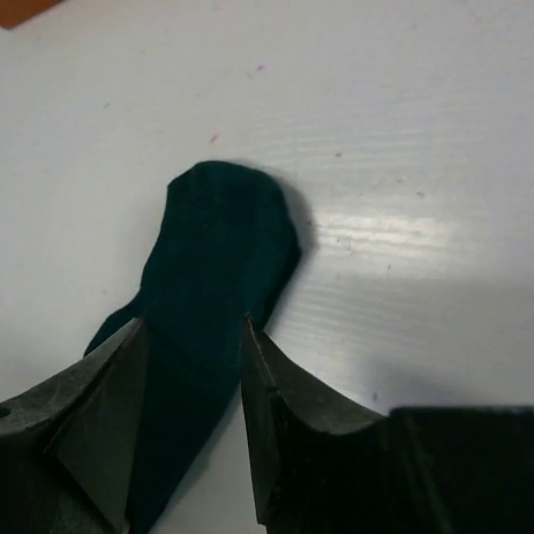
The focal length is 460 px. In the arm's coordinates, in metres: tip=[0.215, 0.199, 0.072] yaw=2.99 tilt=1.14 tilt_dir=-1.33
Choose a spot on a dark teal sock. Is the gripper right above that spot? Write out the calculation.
Dark teal sock: pixel (223, 260)
Spot straight below the gripper: (293, 330)
Error right in the picture ≈ -0.036 m
Error up in the picture ≈ 0.034 m
Picture right, in the arm's axes = (cos(yaw), sin(yaw)) = (cos(2.99), sin(2.99)) = (-0.989, 0.151)
Picture up, in the arm's axes = (-sin(yaw), cos(yaw)) = (-0.151, -0.989)
Move = error right × picture right + error up × picture up = -0.036 × (-0.989, 0.151) + 0.034 × (-0.151, -0.989) = (0.030, -0.039) m
Goal = tip + move = (0.215, 0.199) + (0.030, -0.039) = (0.245, 0.160) m
Distance to move = √(0.030² + (-0.039)²) = 0.049 m
Lined up (within 0.02 m)? 0.049 ≥ 0.02, so no
